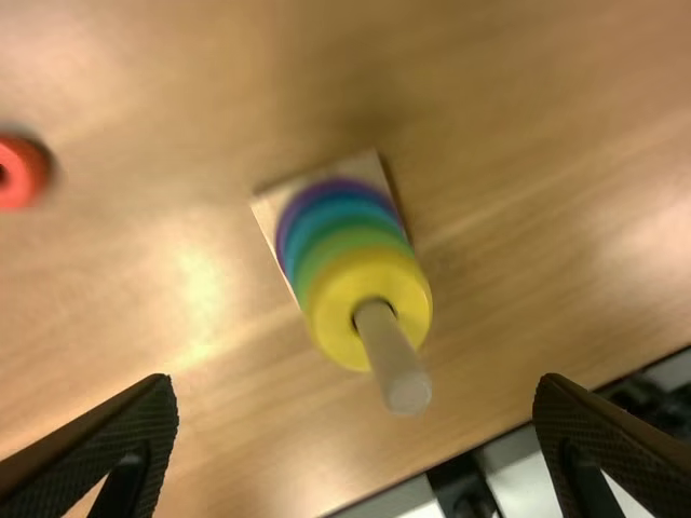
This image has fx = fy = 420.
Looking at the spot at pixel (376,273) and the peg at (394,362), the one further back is the spot at pixel (376,273).
